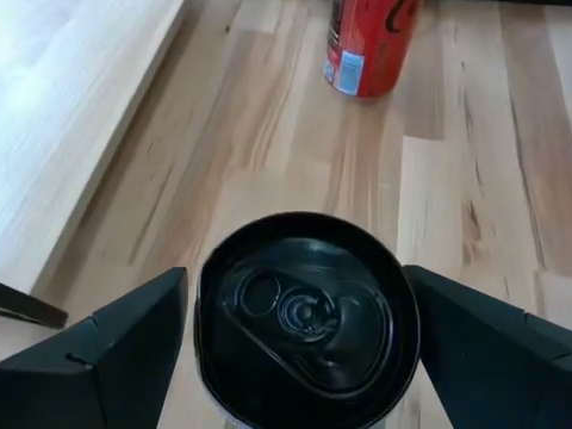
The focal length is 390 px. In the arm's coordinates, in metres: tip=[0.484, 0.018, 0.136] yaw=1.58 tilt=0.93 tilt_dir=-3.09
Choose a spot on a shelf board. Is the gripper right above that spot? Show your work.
Shelf board: pixel (10, 143)
Spot straight below the gripper: (298, 285)
Error right in the picture: about -0.192 m
Error up in the picture: about 0.147 m
Picture right, in the arm's axes = (cos(yaw), sin(yaw)) = (cos(1.58), sin(1.58)) = (-0.009, 1.000)
Picture up, in the arm's axes = (-sin(yaw), cos(yaw)) = (-1.000, -0.009)
Move = error right * picture right + error up * picture up = -0.192 * (-0.009, 1.000) + 0.147 * (-1.000, -0.009) = (-0.145, -0.193) m
Goal = tip + move = (0.484, 0.018) + (-0.145, -0.193) = (0.339, -0.175) m
Length of the move = sqrt((-0.145)^2 + (-0.193)^2) = 0.241 m
Lined up (within 0.02 m)? 0.241 >= 0.02, so no
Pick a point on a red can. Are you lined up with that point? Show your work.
Red can: pixel (365, 48)
Spot straight below the gripper: (298, 285)
Error right in the picture: about 0.062 m
Error up in the picture: about 0.216 m
Picture right, in the arm's axes = (cos(yaw), sin(yaw)) = (cos(1.58), sin(1.58)) = (-0.009, 1.000)
Picture up, in the arm's axes = (-sin(yaw), cos(yaw)) = (-1.000, -0.009)
Move = error right * picture right + error up * picture up = 0.062 * (-0.009, 1.000) + 0.216 * (-1.000, -0.009) = (-0.217, 0.060) m
Goal = tip + move = (0.484, 0.018) + (-0.217, 0.060) = (0.267, 0.078) m
Length of the move = sqrt((-0.217)^2 + 0.060^2) = 0.225 m
Lined up (within 0.02 m)? 0.225 >= 0.02, so no
